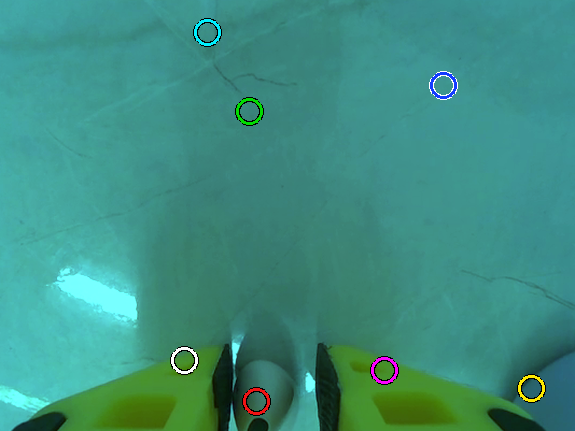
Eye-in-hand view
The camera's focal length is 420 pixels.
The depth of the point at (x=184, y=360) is 0.080 metres.
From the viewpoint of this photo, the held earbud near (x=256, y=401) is 0.087 metres away.
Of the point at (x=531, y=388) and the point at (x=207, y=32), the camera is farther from the point at (x=531, y=388).
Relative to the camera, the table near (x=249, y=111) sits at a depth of 0.076 metres.
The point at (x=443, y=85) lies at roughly 0.078 metres from the camera.
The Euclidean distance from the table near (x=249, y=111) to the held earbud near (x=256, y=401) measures 0.058 metres.
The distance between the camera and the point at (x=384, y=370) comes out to 0.076 metres.
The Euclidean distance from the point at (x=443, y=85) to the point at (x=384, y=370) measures 0.052 metres.
